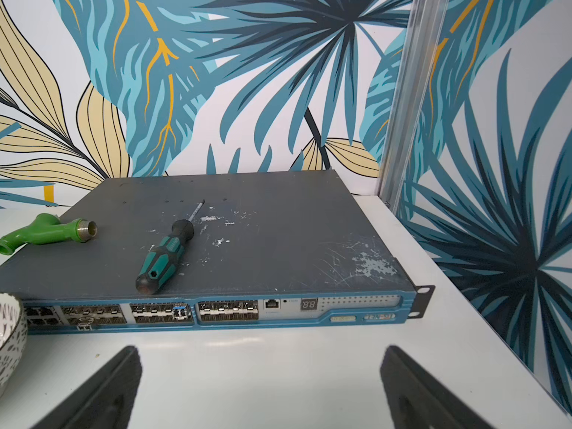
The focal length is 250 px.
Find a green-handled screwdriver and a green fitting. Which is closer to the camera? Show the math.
Green-handled screwdriver: pixel (158, 271), depth ≈ 23.0 cm
Green fitting: pixel (44, 231), depth ≈ 30.4 cm
Compare the depths: 23.0 < 30.4
Closer to the camera: green-handled screwdriver
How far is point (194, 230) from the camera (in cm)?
30.6
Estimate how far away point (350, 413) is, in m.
0.193
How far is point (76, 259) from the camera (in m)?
0.287
